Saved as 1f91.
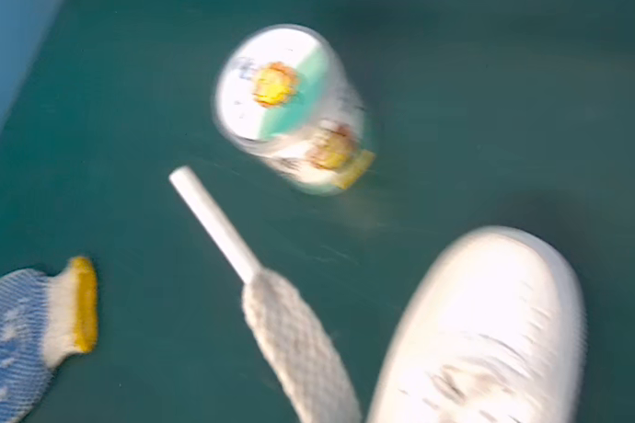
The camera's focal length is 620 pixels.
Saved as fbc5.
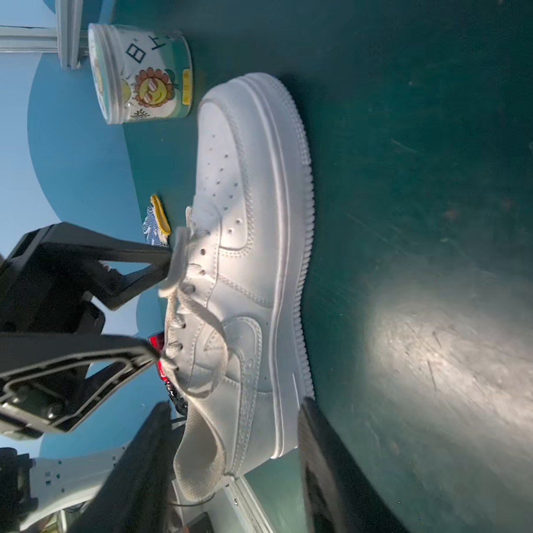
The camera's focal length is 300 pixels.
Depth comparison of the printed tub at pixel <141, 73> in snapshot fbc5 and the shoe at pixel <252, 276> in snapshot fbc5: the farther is the printed tub.
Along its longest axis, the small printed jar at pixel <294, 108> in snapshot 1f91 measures 11.7 cm.
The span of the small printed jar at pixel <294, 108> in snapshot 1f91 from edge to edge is 7.7 cm.
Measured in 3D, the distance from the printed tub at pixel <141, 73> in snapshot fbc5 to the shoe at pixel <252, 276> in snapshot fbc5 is 21.3 cm.
